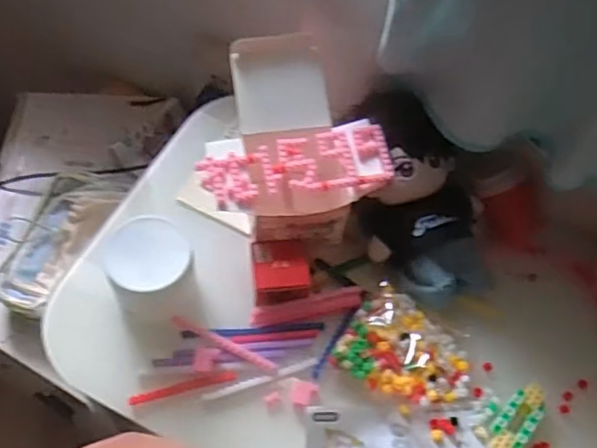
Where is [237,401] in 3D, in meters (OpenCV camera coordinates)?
(-0.056, 0.161, 0.553)

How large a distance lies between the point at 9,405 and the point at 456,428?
43.98 inches

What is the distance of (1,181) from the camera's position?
2.731ft

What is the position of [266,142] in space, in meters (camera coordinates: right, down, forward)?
(-0.030, -0.077, 0.580)

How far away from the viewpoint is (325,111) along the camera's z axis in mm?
605

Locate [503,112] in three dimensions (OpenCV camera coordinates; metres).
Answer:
(0.180, -0.098, 0.536)

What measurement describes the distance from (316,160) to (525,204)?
22.6cm

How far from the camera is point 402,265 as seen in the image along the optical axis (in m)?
0.595

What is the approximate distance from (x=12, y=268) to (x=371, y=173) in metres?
0.469

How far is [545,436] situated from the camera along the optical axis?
0.558 meters

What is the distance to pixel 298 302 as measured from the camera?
0.589 m

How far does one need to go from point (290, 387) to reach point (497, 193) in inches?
11.27

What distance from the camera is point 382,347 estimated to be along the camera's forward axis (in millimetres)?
558

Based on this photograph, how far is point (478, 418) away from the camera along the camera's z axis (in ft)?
1.829

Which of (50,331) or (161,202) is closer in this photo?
(50,331)

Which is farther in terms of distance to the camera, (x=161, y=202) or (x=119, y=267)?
(x=161, y=202)

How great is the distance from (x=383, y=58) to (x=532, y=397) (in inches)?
13.21

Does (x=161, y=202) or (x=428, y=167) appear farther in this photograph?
(x=161, y=202)

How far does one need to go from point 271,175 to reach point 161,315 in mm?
169

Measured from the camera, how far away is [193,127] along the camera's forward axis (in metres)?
0.689

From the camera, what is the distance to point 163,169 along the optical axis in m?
0.658
